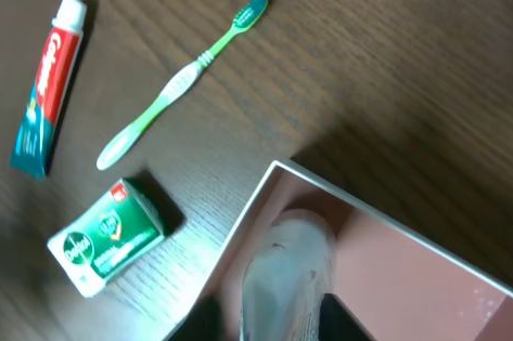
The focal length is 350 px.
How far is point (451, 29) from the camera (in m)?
0.244
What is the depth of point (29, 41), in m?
0.288
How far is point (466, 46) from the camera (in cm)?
24.4
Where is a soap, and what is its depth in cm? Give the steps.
Pixel: (116, 231)
Edge pixels: (65, 270), (150, 203)
Apparent span = sqrt((150 - 65)^2 + (270 - 203)^2) = 108 px
Actual span: about 8.7 cm
Distance from the camera = focal length * actual span / apparent span = 350 * 8.7 / 108 = 28.2 cm
